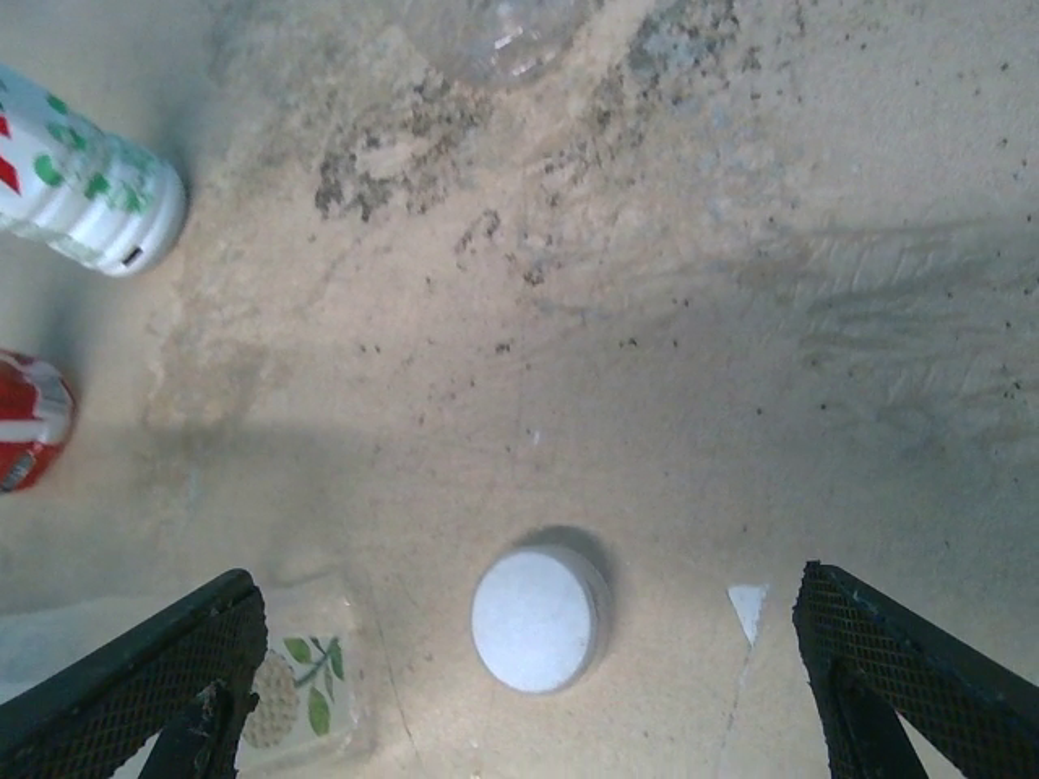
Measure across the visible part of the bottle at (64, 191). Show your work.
True span ≈ 5.8 cm
Edge pixels: (36, 239), (101, 130)
Apparent span = √((101 - 36)² + (239 - 130)²) = 127 px
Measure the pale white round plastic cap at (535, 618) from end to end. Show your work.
True span ≈ 3.7 cm
Edge pixels: (535, 547), (535, 692)
Apparent span = 692 - 547 = 145 px
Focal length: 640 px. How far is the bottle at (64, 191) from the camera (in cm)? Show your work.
Distance = focal length · true span / apparent span = 640 · 5.8 / 127 = 29.2 cm
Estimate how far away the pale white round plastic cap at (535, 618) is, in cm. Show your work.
Distance = focal length · true span / apparent span = 640 · 3.7 / 145 = 16.3 cm
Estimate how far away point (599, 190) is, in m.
0.212
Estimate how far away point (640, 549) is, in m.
0.176
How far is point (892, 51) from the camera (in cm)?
17.9
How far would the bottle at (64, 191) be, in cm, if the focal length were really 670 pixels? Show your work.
Distance = focal length · true span / apparent span = 670 · 5.8 / 127 = 30.6 cm
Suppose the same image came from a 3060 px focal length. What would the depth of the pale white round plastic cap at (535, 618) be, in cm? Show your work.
Distance = focal length · true span / apparent span = 3060 · 3.7 / 145 = 78.1 cm
